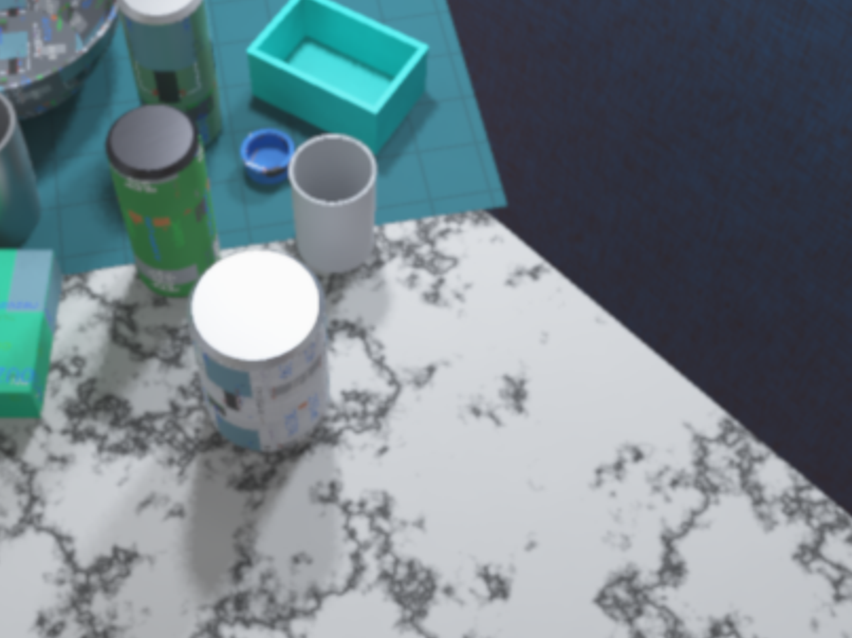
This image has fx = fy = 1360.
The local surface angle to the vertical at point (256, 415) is 0°.
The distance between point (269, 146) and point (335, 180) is 7 cm.
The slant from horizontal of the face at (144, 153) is 0°.
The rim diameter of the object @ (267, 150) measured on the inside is 3 cm.
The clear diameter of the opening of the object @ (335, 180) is 5 cm.
